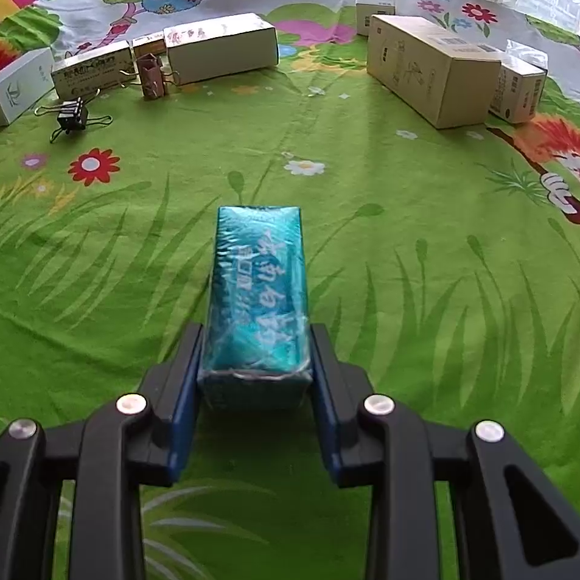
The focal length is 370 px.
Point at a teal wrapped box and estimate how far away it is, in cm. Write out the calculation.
Pixel: (258, 284)
Endpoints: (208, 307), (307, 307)
Span in pixels = 307 − 208 = 99 px
Physical span ≈ 2.9 cm
Distance = focal length × physical span / span in pixels = 370 × 2.9 / 99 = 10.8 cm
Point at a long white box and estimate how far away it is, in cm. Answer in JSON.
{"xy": [221, 47], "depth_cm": 26.8}
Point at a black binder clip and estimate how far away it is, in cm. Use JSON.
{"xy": [72, 117], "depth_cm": 23.0}
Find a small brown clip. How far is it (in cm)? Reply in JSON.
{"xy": [151, 80], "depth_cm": 25.6}
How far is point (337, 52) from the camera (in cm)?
31.0
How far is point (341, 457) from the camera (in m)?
0.066
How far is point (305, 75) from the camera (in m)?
0.277
